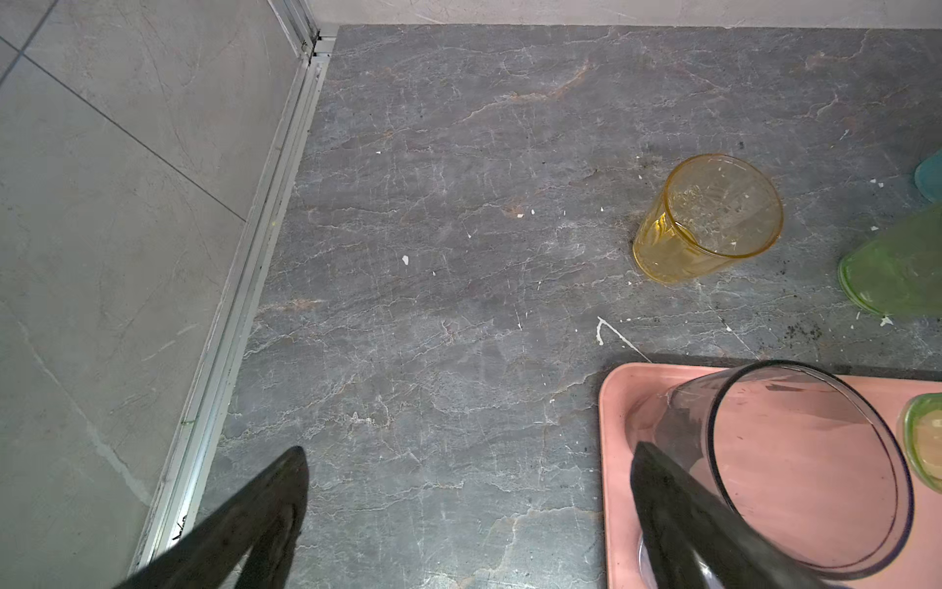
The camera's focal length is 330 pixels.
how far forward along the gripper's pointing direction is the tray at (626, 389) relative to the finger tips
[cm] I'd say 15.7 cm.
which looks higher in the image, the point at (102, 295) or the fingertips In the image, the point at (102, 295) appears higher than the fingertips.
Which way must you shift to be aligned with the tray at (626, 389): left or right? Right, as far as I can tell.
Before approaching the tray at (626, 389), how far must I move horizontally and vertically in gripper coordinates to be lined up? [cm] Shift 14.0 cm to the right and 12.4 cm down.
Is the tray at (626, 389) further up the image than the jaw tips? Yes.
